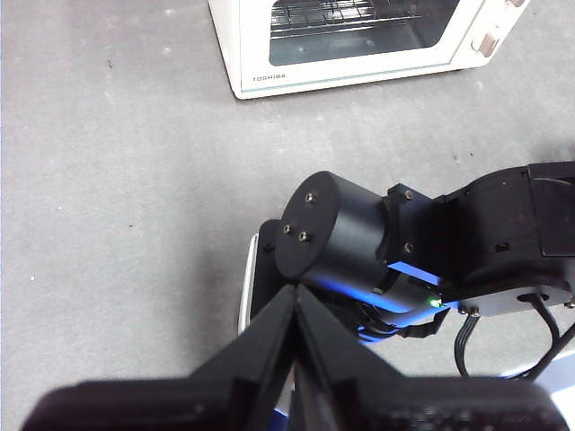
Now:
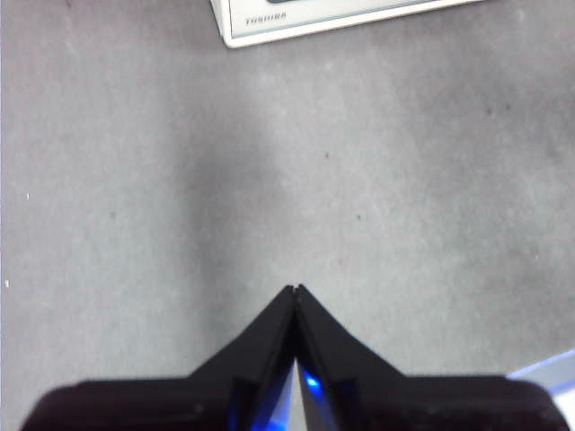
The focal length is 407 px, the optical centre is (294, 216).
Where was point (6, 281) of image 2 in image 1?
[31, 275]
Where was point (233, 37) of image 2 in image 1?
[242, 91]
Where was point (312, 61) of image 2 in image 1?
[306, 114]
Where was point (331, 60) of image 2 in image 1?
[321, 114]
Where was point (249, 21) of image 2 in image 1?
[255, 79]
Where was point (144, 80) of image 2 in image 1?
[167, 123]
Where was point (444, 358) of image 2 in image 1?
[421, 362]
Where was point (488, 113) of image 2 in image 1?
[454, 158]
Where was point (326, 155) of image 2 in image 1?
hidden
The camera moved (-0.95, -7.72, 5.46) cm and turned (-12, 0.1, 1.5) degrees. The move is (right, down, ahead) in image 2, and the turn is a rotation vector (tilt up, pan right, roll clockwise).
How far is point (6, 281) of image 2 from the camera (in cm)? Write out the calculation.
In image 1: (31, 275)
Lens distortion: small
With the camera's turn undone = (31, 275) rotated by (12, -0.1, -1.5) degrees = (33, 196)
Shift in y = 196 - 281 = -85 px
Pixels from centre = 196 - 216 = -20 px
Depth = (focal length · move down - pixels from centre · move ahead) / shift = (407 · (-7.72) - (-20) · 5.46) / (-85) = (-3142.04 - (-109.2)) / (-85) = -3032.84 / (-85) = 35.7 cm
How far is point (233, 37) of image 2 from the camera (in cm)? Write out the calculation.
In image 1: (242, 91)
Lens distortion: small
With the camera's turn undone = (242, 91) rotated by (12, -0.1, -1.5) degrees = (232, -9)
Shift in y = -9 - 37 = -46 px
Pixels from centre = -9 - 216 = -225 px
Depth = (focal length · move down - pixels from centre · move ahead) / shift = (407 · (-7.72) - (-225) · 5.46) / (-46) = (-3142.04 - (-1228.5)) / (-46) = -1913.54 / (-46) = 41.6 cm
